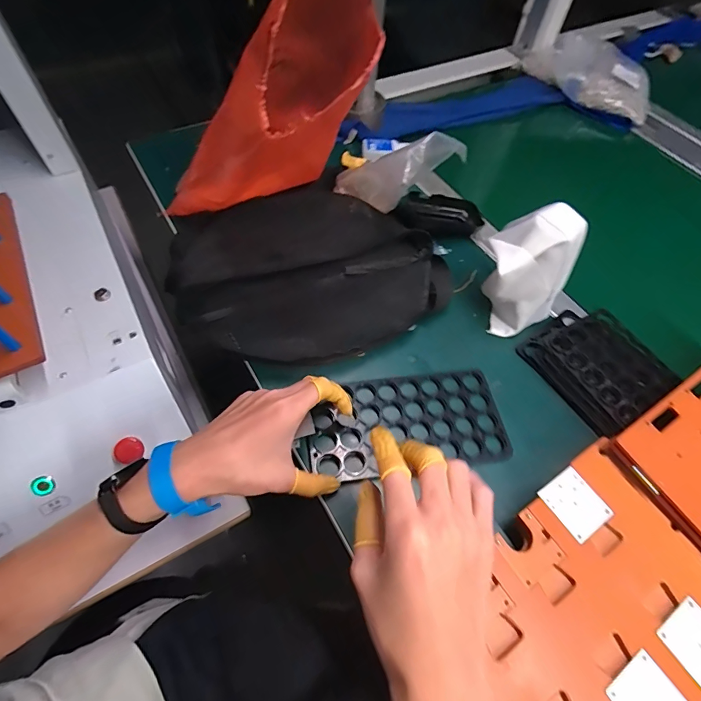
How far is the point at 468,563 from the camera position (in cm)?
23.7

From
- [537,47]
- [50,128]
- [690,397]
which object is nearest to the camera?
[690,397]

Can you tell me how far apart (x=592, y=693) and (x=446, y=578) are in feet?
0.548

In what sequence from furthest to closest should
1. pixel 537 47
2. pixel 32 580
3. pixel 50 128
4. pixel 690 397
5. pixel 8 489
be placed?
pixel 537 47, pixel 50 128, pixel 8 489, pixel 690 397, pixel 32 580

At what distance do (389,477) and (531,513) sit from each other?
0.540 ft

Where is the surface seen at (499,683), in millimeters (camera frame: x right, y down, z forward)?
(104, 231, 285)

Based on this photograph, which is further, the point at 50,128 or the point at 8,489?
the point at 50,128

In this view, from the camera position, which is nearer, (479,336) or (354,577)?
(354,577)

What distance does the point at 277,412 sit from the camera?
0.333m

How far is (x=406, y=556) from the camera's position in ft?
0.755

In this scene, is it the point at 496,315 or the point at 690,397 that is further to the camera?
the point at 496,315

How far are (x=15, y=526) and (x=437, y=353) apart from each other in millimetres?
486

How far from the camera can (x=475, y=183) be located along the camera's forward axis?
117.9 cm

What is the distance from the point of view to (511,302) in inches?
18.20

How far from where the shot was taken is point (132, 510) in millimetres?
325

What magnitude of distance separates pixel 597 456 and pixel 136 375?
470mm

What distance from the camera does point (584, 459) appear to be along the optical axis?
0.371 meters

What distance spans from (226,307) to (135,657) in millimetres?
362

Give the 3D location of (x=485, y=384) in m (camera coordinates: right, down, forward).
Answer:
(0.145, 0.037, 0.441)

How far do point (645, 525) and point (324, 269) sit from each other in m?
0.387

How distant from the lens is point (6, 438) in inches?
16.45

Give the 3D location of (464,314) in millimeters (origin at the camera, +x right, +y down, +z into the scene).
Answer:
(135, -42, 486)

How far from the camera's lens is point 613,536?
1.112 feet
